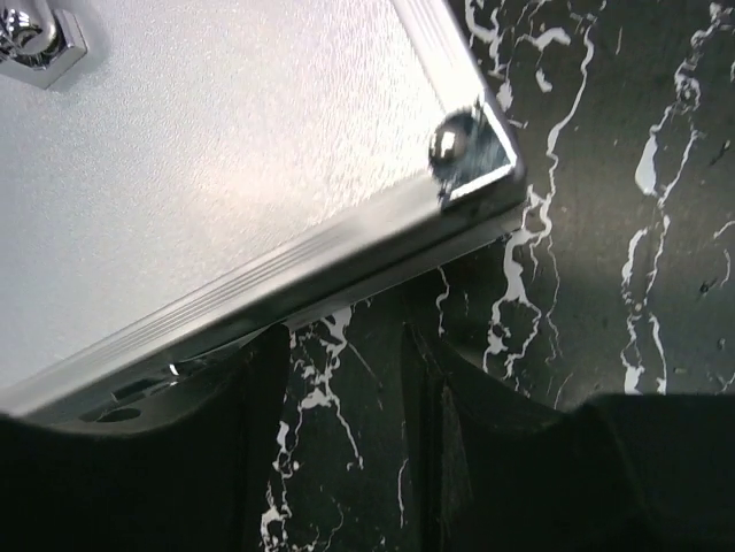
What's the range from the camera to pixel <284, 495>?
(A) 15.0 centimeters
(B) 27.8 centimeters
(C) 51.4 centimeters
(B) 27.8 centimeters
Now find how far pixel <0, 208> is from pixel <585, 17>.
(A) 28.4 centimeters
(B) 8.5 centimeters
(C) 4.6 centimeters
(D) 15.5 centimeters
(A) 28.4 centimeters
Depth of pixel <696, 173> from the viewer?
(A) 34.2 centimeters
(B) 20.1 centimeters
(B) 20.1 centimeters
